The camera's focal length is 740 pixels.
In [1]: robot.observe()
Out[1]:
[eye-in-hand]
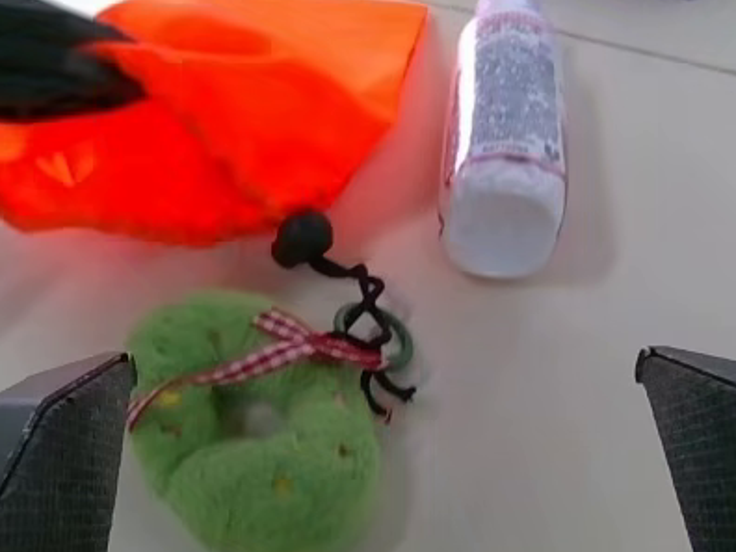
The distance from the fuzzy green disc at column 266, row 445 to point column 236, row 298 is 47 mm.
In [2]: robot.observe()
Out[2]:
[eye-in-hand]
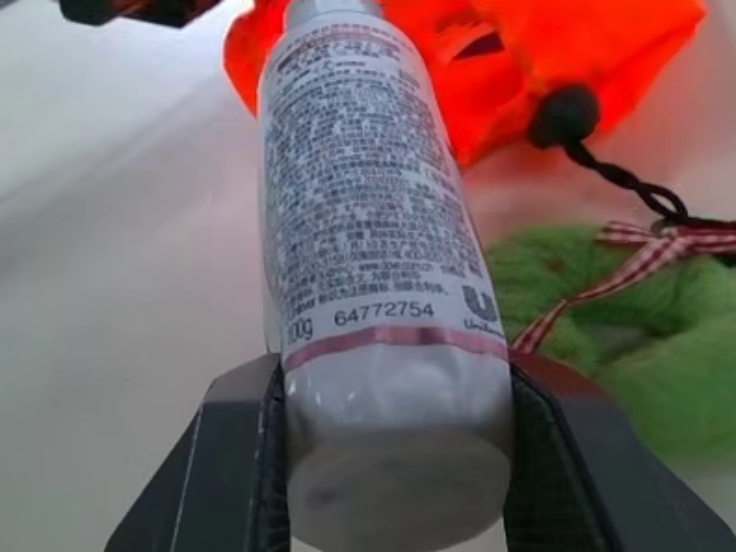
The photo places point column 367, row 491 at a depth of 83 mm.
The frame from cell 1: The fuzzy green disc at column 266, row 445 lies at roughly 158 mm from the camera.
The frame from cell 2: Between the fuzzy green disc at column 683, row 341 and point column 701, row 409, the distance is 17 mm.
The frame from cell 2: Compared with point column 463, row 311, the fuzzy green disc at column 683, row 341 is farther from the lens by 68 mm.
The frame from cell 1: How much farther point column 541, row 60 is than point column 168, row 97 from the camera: 34 mm.
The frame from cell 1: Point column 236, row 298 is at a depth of 191 mm.
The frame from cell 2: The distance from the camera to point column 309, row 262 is 94 mm.
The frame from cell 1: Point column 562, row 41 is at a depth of 322 mm.
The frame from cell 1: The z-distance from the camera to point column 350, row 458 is 159 mm.
